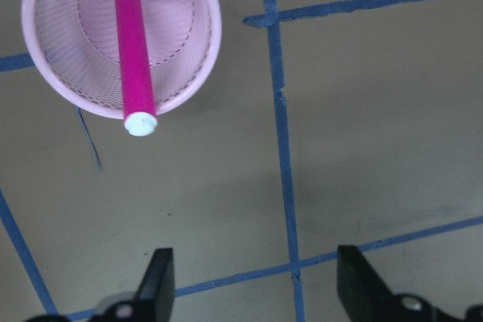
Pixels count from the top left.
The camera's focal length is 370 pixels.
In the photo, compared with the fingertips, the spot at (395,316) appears lower.
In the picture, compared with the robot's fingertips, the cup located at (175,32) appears higher.
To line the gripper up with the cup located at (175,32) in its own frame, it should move 0.049 m to the left and 0.114 m up.
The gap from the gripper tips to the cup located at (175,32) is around 0.172 m.
